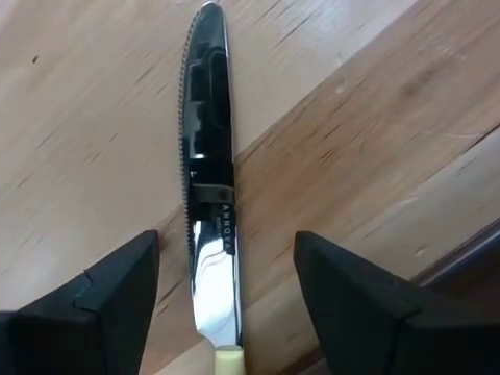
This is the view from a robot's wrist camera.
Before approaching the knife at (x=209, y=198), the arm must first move 0.8 cm left and 2.1 cm up.
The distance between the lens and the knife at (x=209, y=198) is 9.4 cm.
